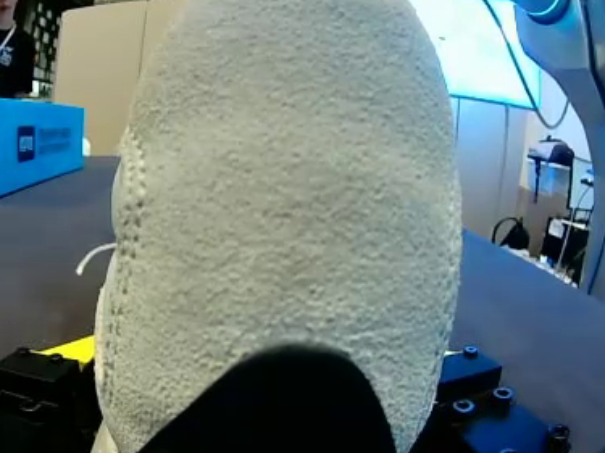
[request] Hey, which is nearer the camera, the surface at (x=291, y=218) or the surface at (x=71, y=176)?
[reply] The surface at (x=291, y=218) is in front.
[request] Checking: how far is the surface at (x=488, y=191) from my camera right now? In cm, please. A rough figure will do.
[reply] About 241 centimeters from the camera.
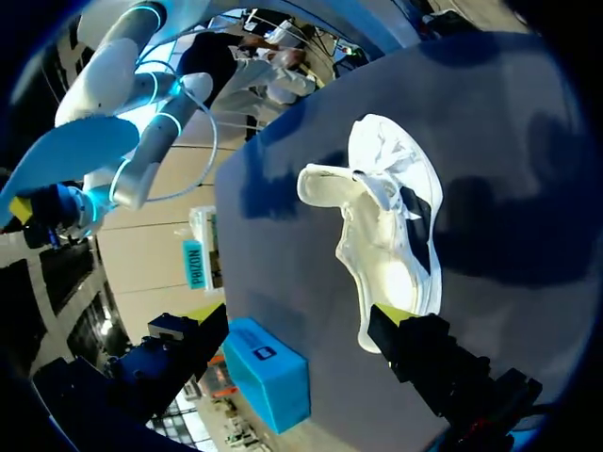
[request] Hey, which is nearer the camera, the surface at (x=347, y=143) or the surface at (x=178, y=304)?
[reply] The surface at (x=347, y=143) is in front.
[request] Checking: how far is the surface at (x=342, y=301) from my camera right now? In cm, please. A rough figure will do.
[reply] About 35 centimeters from the camera.
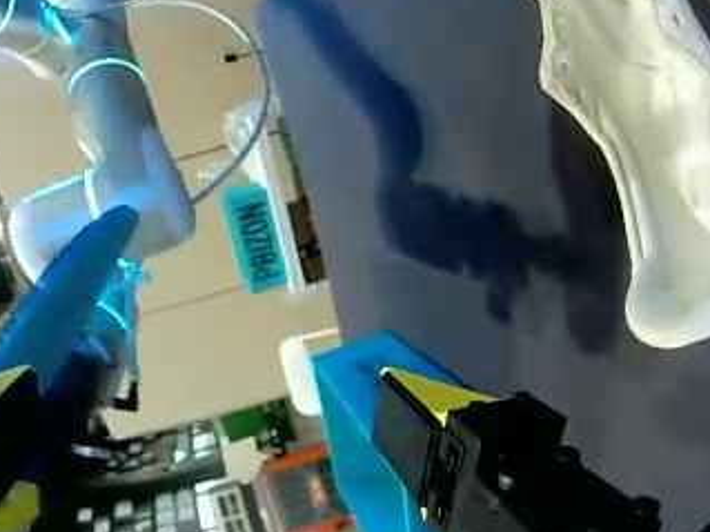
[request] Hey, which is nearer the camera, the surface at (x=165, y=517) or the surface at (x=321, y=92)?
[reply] The surface at (x=321, y=92) is in front.
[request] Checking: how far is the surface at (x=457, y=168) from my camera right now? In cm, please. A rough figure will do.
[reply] About 46 centimeters from the camera.
